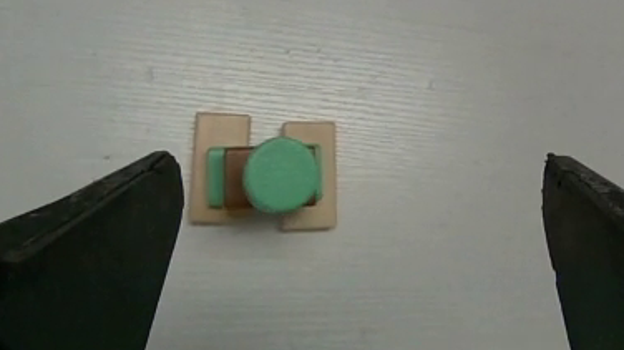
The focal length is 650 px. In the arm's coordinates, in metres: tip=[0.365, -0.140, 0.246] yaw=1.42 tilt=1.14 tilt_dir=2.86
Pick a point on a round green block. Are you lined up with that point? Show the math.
Round green block: pixel (282, 173)
Where the gripper would land if lowered straight down: (293, 204)
Gap right in the image ≈ -0.005 m
Gap up in the image ≈ 0.011 m
Image right, in the arm's axes = (cos(yaw), sin(yaw)) = (cos(1.42), sin(1.42)) = (0.150, 0.989)
Image up, in the arm's axes = (-sin(yaw), cos(yaw)) = (-0.989, 0.150)
Move = gap right × image right + gap up × image up = -0.005 × (0.150, 0.989) + 0.011 × (-0.989, 0.150) = (-0.012, -0.003) m
Target = tip + move = (0.365, -0.140) + (-0.012, -0.003) = (0.353, -0.143) m
Distance to move = √((-0.012)² + (-0.003)²) = 0.012 m
Lined up (within 0.02 m)? 0.012 < 0.02, so yes
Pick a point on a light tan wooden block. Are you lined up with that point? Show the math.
Light tan wooden block: pixel (216, 130)
Where the gripper would land if lowered straight down: (293, 204)
Gap right in the image ≈ -0.030 m
Gap up in the image ≈ 0.047 m
Image right, in the arm's axes = (cos(yaw), sin(yaw)) = (cos(1.42), sin(1.42)) = (0.150, 0.989)
Image up, in the arm's axes = (-sin(yaw), cos(yaw)) = (-0.989, 0.150)
Move = gap right × image right + gap up × image up = -0.030 × (0.150, 0.989) + 0.047 × (-0.989, 0.150) = (-0.051, -0.023) m
Target = tip + move = (0.365, -0.140) + (-0.051, -0.023) = (0.314, -0.163) m
Distance to move = √((-0.051)² + (-0.023)²) = 0.056 m
Lined up (within 0.02 m)? 0.056 ≥ 0.02, so no
